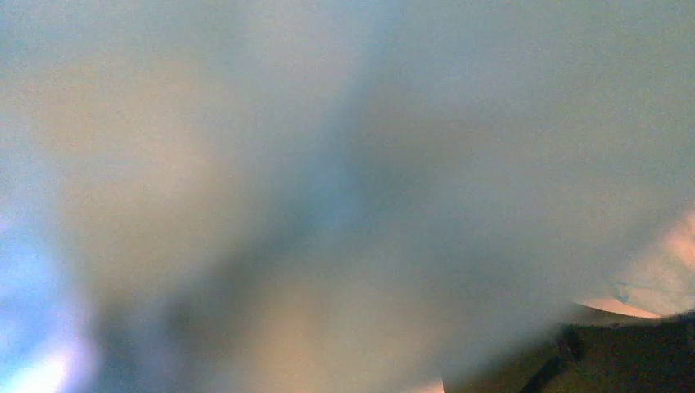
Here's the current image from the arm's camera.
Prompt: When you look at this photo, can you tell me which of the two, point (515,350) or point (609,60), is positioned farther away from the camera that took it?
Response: It's point (609,60).

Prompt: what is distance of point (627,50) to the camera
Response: Depth: 11.6 cm.

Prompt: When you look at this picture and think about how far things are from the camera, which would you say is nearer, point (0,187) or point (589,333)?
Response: Closer: point (589,333)

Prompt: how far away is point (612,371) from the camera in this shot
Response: I'd say 4.6 cm.

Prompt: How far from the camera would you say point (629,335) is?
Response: Close to 4.2 cm.

